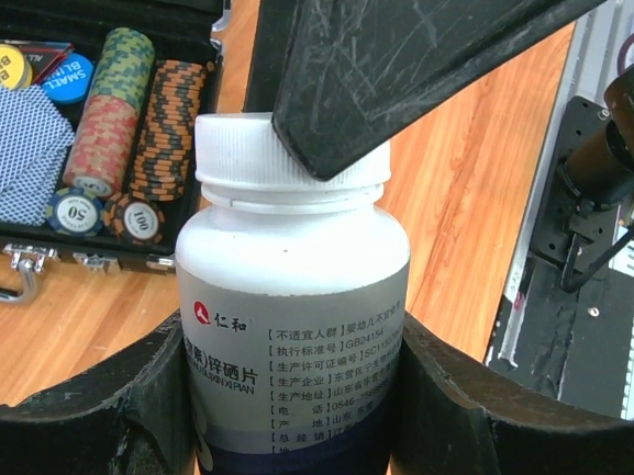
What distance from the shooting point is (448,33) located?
7.1 cm

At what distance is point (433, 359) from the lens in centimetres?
9.7

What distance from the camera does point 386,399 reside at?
0.10 meters

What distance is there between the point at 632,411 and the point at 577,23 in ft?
1.42

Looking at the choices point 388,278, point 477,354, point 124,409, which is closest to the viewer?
point 124,409

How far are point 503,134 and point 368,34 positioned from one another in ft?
1.47

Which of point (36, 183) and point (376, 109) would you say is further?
point (36, 183)

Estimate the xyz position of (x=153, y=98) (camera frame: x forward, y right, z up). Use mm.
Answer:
(368, -128, 108)

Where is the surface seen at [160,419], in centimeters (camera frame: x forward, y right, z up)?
(8.4, -2.8, -3.3)

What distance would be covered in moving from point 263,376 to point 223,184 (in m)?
0.04

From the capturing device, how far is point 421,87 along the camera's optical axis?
0.07 meters

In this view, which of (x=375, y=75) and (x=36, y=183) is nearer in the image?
(x=375, y=75)

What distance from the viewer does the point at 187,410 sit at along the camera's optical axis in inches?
4.12

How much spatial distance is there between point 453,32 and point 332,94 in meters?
0.02

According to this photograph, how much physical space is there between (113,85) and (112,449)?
1.148 feet

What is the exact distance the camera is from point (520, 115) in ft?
1.61

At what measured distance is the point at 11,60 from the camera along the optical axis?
1.189 feet

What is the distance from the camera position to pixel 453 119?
1.540 feet

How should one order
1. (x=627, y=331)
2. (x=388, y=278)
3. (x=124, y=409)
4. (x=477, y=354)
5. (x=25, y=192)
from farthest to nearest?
(x=627, y=331), (x=477, y=354), (x=25, y=192), (x=388, y=278), (x=124, y=409)

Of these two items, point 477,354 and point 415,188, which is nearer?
point 477,354

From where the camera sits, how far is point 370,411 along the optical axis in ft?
0.32

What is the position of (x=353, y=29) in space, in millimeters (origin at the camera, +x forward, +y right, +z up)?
(69, 5, 30)

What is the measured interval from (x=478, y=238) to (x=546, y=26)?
0.37 metres
